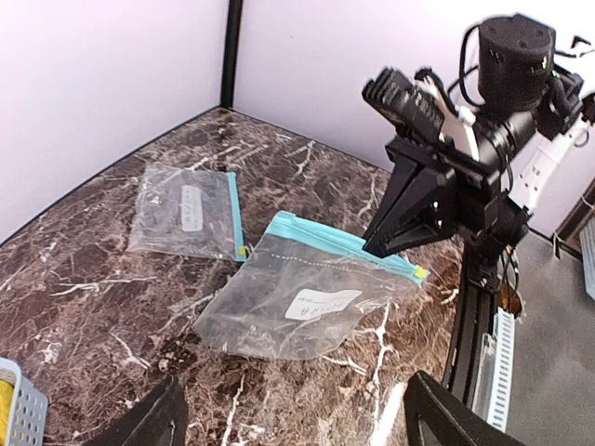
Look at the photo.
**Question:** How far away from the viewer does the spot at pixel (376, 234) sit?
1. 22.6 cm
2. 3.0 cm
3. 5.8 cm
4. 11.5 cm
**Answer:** 1. 22.6 cm

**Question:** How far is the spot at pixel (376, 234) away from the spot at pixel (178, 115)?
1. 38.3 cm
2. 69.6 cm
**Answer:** 2. 69.6 cm

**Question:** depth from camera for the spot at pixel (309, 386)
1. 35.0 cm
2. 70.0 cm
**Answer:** 1. 35.0 cm

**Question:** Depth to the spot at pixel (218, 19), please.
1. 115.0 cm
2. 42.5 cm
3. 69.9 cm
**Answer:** 3. 69.9 cm

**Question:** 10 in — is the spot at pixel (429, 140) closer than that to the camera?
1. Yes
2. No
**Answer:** 1. Yes

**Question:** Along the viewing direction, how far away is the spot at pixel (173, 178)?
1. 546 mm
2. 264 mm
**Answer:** 1. 546 mm

